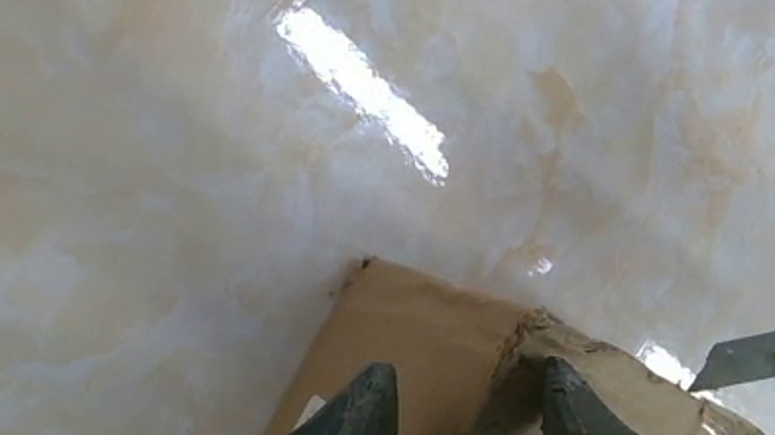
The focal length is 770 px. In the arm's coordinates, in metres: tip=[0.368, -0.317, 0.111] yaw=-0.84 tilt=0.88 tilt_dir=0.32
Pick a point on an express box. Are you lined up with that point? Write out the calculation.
Express box: at (431, 331)
Going straight down, the gripper lands at: (465, 381)
Gap right in the picture ≈ 0.003 m
Gap up in the picture ≈ 0.007 m
Picture right, in the arm's axes = (cos(yaw), sin(yaw)) = (cos(-0.84), sin(-0.84)) = (0.667, -0.745)
Picture up, in the arm's axes = (-sin(yaw), cos(yaw)) = (0.745, 0.667)
Move = gap right × picture right + gap up × picture up = 0.003 × (0.667, -0.745) + 0.007 × (0.745, 0.667) = (0.007, 0.002) m
Target = tip + move = (0.368, -0.317) + (0.007, 0.002) = (0.375, -0.315) m
Distance to move = √(0.007² + 0.002²) = 0.007 m
Lined up (within 0.02 m)? 0.007 < 0.02, so yes
